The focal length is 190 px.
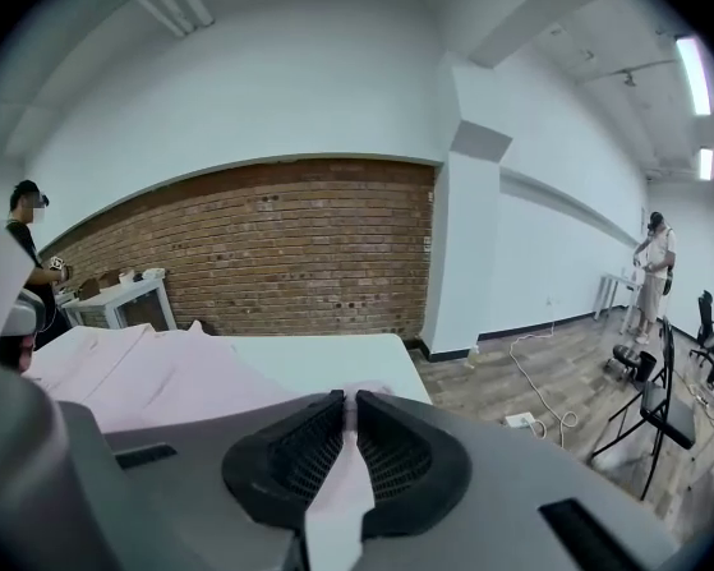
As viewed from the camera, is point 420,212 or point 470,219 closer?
point 470,219

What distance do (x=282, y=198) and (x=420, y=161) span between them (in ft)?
2.994

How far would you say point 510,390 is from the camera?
3.421ft

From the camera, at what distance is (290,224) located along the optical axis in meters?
1.201

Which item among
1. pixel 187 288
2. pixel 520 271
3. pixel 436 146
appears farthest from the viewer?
pixel 520 271

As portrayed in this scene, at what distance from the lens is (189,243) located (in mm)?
1122

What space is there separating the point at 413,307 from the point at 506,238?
102.3 cm

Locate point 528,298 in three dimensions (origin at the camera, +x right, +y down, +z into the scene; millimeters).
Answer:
(1753, 102, 1610)

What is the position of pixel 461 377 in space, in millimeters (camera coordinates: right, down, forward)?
(767, 656, 1217)

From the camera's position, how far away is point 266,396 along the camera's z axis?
0.730 ft

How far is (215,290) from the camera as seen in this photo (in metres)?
1.240

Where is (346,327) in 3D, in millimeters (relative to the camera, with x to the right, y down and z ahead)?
(-78, 324, 1453)

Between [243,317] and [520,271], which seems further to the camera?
[520,271]

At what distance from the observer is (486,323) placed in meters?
1.622

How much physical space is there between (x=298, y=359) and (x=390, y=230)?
3.796 ft

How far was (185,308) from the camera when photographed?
123.5cm

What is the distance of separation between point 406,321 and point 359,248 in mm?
687

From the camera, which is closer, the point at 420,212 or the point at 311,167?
the point at 311,167

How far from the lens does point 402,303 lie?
1.451 m

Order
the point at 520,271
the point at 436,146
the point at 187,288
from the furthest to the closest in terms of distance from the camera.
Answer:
the point at 520,271 → the point at 187,288 → the point at 436,146

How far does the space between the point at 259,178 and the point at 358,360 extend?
1300 millimetres

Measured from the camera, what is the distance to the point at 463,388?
3.655 ft

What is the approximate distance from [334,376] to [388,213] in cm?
119.7
